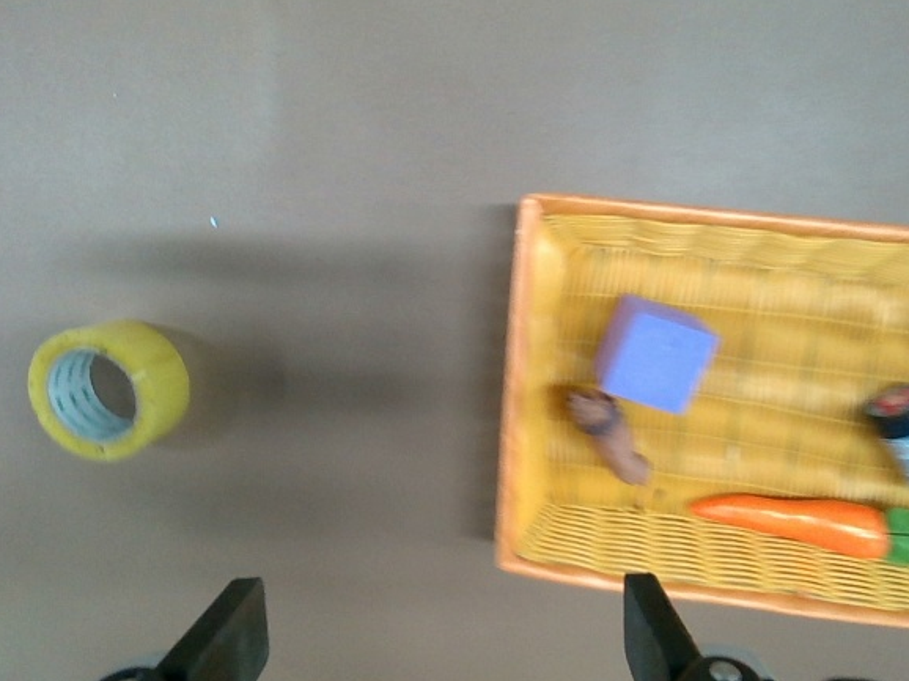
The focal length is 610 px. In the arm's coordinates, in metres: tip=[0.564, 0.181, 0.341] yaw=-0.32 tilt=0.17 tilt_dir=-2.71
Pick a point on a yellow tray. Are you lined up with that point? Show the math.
Yellow tray: pixel (818, 305)
Spot straight below the gripper: (515, 362)
Error right in the picture ≈ 0.223 m
Error up in the picture ≈ 0.029 m
Picture right, in the arm's axes = (cos(yaw), sin(yaw)) = (cos(-0.32), sin(-0.32)) = (0.949, -0.315)
Picture up, in the arm's axes = (-sin(yaw), cos(yaw)) = (0.315, 0.949)
Move = error right · picture right + error up · picture up = 0.223 · (0.949, -0.315) + 0.029 · (0.315, 0.949) = (0.221, -0.043) m
New position = tip + move = (0.564, 0.181) + (0.221, -0.043) = (0.785, 0.138) m
Length of the move = √(0.221² + (-0.043)²) = 0.225 m
Lined up (within 0.02 m)? 0.225 ≥ 0.02, so no
